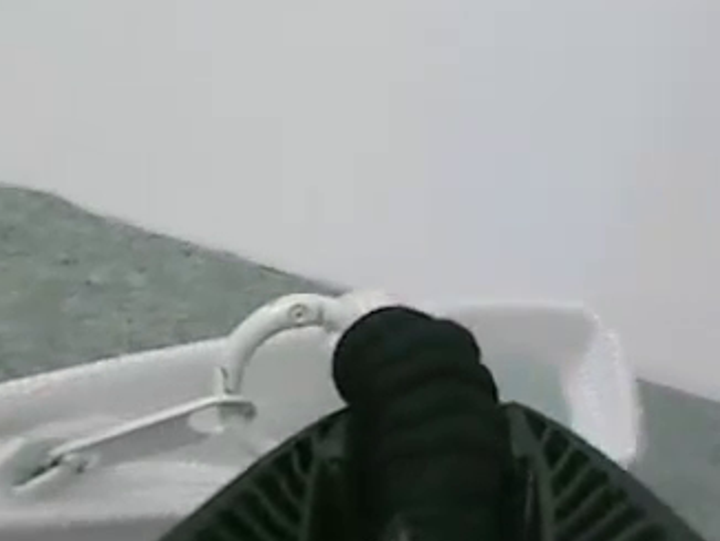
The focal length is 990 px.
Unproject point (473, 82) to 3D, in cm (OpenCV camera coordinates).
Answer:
(5.3, -8.9, 46.5)

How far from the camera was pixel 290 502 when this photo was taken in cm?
10.9

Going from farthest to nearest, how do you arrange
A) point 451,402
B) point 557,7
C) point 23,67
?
point 23,67
point 557,7
point 451,402

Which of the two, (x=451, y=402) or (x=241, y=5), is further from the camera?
(x=241, y=5)

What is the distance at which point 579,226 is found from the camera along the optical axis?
47.5cm

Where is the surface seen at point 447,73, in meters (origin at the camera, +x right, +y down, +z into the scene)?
(0.041, -0.093, 0.468)

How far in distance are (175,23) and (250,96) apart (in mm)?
49

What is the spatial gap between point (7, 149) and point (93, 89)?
0.211 ft

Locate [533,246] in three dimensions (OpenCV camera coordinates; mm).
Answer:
(85, -12, 487)

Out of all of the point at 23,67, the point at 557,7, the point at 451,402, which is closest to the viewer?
the point at 451,402

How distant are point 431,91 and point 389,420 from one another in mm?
371

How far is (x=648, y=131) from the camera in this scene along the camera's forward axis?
1.461 ft

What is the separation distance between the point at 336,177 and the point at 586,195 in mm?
126

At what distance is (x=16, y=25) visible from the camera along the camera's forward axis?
20.81 inches

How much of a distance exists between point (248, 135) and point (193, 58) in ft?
0.149

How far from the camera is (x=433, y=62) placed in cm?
46.8

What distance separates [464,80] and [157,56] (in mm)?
155

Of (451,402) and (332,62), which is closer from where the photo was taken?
(451,402)

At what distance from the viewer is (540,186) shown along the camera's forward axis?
0.474m

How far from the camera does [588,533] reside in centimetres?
10.2

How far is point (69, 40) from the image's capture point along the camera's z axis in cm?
52.3

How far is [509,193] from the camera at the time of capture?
481 mm
